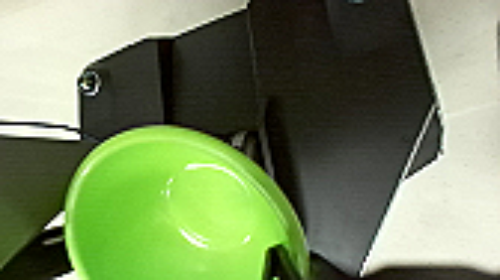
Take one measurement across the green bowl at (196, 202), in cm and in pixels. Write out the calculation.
Actual size: about 12.7 cm
Edges: (66, 202), (290, 202)
Size in pixels = 290 - 66 = 224 px
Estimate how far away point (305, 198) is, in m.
0.379
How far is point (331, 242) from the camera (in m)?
0.363
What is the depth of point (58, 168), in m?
0.151
